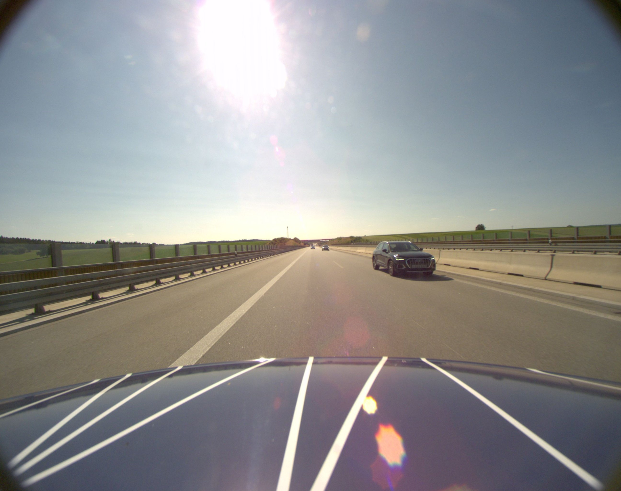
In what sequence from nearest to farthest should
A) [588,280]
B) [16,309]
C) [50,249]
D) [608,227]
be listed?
[16,309] < [588,280] < [50,249] < [608,227]

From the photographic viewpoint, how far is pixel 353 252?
36508 millimetres

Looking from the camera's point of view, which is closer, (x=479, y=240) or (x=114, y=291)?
(x=114, y=291)

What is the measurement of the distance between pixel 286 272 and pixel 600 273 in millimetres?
11991

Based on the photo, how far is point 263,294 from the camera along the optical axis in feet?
26.0

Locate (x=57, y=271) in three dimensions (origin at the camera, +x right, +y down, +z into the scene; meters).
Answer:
(-7.82, 0.71, 6.71)

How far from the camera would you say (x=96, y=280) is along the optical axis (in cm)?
664

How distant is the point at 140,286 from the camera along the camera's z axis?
370 inches

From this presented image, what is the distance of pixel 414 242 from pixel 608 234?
3130cm

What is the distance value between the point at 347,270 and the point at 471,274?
6383 millimetres

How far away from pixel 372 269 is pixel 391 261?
136 centimetres

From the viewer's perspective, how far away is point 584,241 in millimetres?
17725

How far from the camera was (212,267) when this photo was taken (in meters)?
13.7

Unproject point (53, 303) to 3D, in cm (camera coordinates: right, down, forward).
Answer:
(-629, 134, 531)

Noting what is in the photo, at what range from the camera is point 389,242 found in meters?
63.7

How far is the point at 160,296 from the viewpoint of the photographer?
7753 millimetres

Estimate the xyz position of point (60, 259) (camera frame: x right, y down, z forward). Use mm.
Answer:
(-7857, 371, 6815)

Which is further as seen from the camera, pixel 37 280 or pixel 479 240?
pixel 479 240

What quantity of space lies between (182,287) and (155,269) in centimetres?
127

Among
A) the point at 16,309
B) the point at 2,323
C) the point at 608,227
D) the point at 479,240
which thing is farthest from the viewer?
the point at 479,240

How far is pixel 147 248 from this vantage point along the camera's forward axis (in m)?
10.5

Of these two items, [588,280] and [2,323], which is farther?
[588,280]

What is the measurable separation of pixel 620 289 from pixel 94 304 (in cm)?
1396
